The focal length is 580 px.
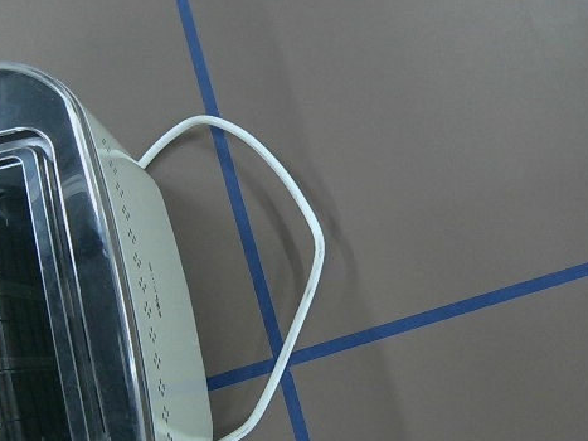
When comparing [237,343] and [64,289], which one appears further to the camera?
[237,343]

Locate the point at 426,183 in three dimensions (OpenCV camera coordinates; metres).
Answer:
(0.108, -0.030, 0.475)

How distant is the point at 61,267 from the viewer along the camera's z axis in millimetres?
285

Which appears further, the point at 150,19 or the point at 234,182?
the point at 150,19

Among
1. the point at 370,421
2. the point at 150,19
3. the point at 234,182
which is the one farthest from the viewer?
the point at 150,19

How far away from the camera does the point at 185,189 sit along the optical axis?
483mm

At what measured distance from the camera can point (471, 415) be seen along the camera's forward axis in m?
0.435

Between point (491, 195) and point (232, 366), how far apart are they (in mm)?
248

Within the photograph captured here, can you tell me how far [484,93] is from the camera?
1.602 feet

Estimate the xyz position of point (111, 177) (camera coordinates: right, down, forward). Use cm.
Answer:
(-9.7, -2.3, 31.8)

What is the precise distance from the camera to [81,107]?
0.311m

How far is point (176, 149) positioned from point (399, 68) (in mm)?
200

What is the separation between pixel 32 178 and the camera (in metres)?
0.297

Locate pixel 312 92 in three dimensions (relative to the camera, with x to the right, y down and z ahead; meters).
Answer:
(0.016, -0.108, 0.495)

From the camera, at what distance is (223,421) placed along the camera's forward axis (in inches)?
17.45

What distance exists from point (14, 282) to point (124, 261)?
0.096 meters

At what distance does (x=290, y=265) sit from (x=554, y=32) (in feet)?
0.997

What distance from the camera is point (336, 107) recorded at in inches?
19.36

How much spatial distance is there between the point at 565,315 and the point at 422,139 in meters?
0.181

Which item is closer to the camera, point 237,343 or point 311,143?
point 237,343

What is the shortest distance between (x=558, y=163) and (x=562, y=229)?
0.056 metres

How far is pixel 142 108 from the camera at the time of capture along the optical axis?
0.499 m

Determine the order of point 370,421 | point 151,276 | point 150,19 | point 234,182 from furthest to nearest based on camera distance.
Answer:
1. point 150,19
2. point 234,182
3. point 370,421
4. point 151,276
